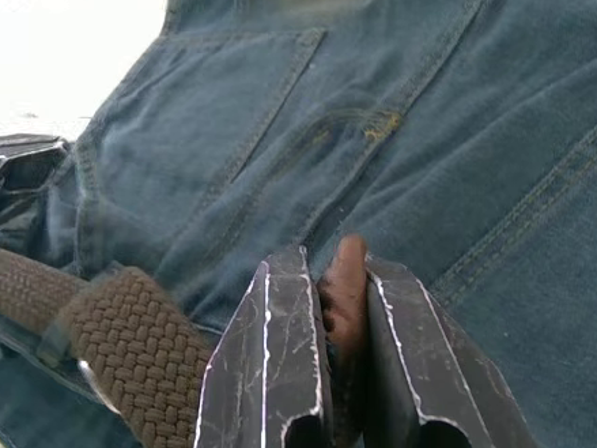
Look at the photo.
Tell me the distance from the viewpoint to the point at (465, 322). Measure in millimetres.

186 mm

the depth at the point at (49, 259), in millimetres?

282 mm

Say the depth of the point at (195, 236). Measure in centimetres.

25.5 cm

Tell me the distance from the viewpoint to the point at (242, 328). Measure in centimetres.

7.1 cm

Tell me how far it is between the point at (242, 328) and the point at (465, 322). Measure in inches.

5.2 in

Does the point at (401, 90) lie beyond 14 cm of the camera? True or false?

true

